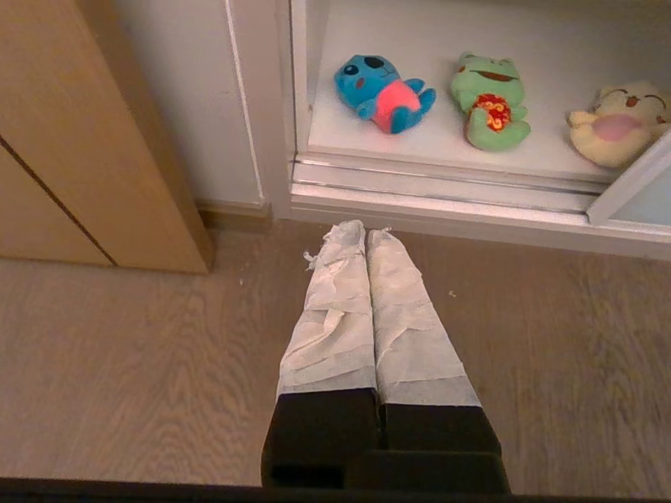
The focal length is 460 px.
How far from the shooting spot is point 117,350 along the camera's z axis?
725mm

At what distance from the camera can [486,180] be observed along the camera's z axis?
2.728ft

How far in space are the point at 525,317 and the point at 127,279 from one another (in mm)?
696

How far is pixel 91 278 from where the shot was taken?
776 millimetres

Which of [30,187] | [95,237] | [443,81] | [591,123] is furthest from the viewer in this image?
[443,81]

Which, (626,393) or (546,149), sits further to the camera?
(546,149)

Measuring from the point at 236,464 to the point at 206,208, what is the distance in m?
0.420

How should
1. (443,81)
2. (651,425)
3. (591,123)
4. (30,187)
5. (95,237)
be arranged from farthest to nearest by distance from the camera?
(443,81), (591,123), (651,425), (95,237), (30,187)

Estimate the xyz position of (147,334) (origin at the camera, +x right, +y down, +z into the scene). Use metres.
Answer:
(-0.314, 0.138, 0.740)

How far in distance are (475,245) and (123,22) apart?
2.159 feet

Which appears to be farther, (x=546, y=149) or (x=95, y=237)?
(x=546, y=149)

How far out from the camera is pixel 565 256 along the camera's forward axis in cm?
85.2

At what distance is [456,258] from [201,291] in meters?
0.459

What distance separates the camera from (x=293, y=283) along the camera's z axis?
2.613 ft

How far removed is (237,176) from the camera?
71.4cm

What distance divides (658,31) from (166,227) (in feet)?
3.710

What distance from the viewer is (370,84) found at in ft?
2.596

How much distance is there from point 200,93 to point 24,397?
1.795 ft

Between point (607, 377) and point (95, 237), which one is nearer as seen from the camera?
point (95, 237)

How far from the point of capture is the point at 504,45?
0.970 meters

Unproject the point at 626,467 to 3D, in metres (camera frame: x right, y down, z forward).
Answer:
(0.441, 0.328, 0.694)

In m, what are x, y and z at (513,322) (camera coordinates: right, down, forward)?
(0.304, 0.122, 0.788)

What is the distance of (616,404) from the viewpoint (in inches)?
28.98
